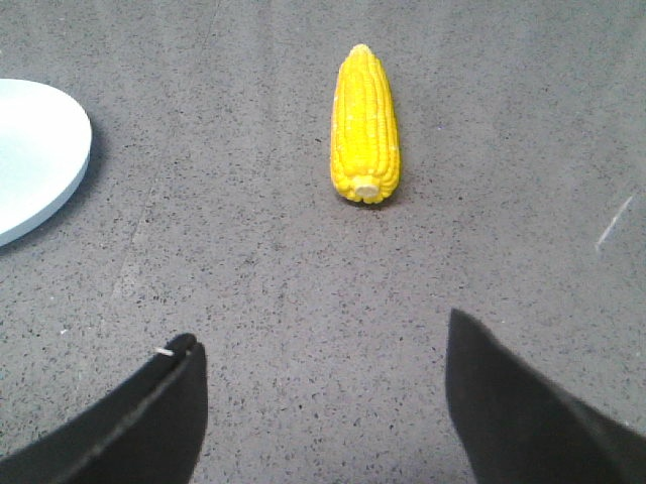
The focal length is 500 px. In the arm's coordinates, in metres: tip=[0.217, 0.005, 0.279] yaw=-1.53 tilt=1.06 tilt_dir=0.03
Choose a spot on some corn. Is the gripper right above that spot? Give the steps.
Corn: pixel (366, 125)
Where the gripper would land: below the image
Gap right in the image ≈ 0.033 m
Gap up in the image ≈ 0.244 m
Image right, in the arm's axes = (cos(yaw), sin(yaw)) = (cos(-1.53), sin(-1.53)) = (0.041, -0.999)
Image up, in the arm's axes = (-sin(yaw), cos(yaw)) = (0.999, 0.041)
Move = gap right * image right + gap up * image up = 0.033 * (0.041, -0.999) + 0.244 * (0.999, 0.041) = (0.245, -0.023) m
Goal = tip + move = (0.217, 0.005) + (0.245, -0.023) = (0.462, -0.018) m
Length of the move = sqrt(0.245^2 + (-0.023)^2) = 0.246 m
Lined up (within 0.02 m)? 0.246 >= 0.02, so no
